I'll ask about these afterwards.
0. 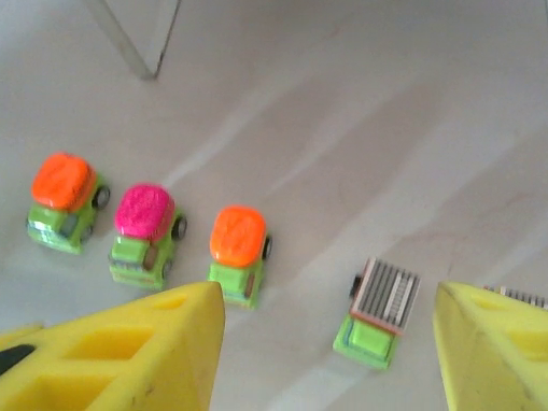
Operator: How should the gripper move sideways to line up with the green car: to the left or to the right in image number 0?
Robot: Left.
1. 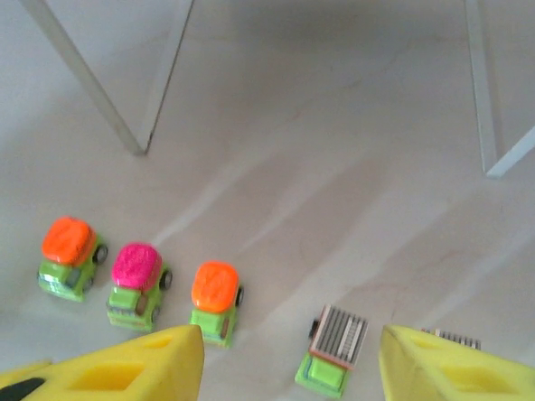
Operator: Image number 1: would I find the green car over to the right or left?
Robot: Left.
